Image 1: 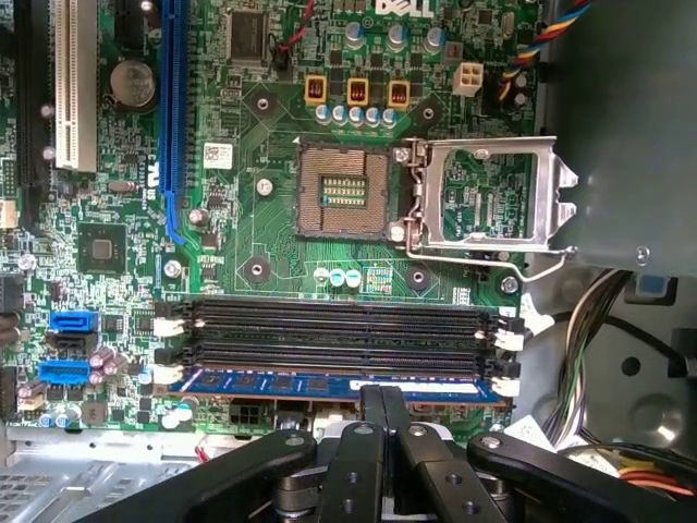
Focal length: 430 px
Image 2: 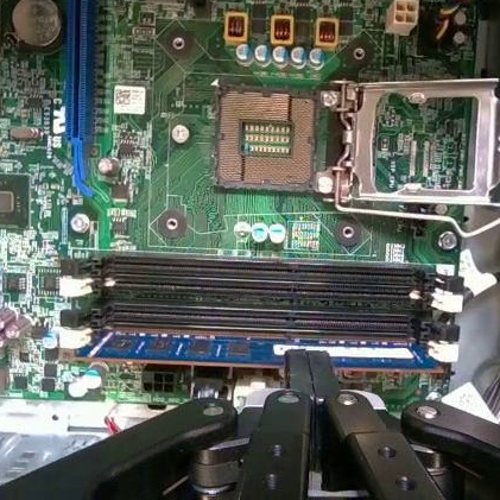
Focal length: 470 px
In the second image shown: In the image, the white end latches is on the right.
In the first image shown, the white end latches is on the right.
